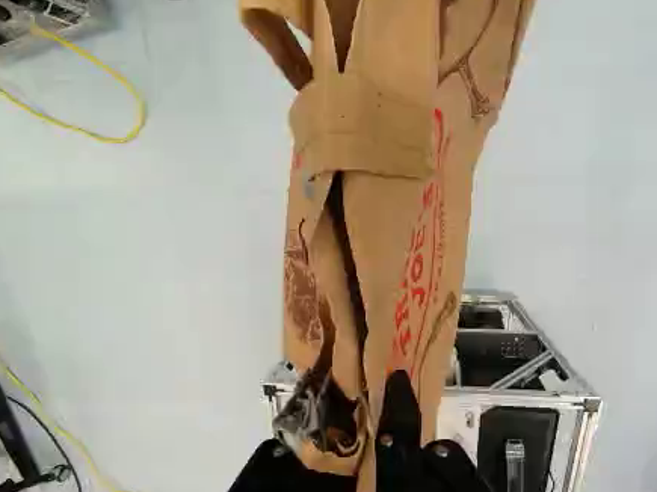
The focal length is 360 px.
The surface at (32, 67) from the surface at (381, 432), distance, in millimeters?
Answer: ~1535 mm
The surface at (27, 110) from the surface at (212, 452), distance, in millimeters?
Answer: ~1330 mm
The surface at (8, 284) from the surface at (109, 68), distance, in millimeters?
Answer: ~907 mm
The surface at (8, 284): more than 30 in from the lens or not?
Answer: Yes
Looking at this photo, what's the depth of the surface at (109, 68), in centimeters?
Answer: Roughly 115.8 cm from the viewpoint.
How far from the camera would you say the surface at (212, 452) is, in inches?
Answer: 54.3 in from the camera.
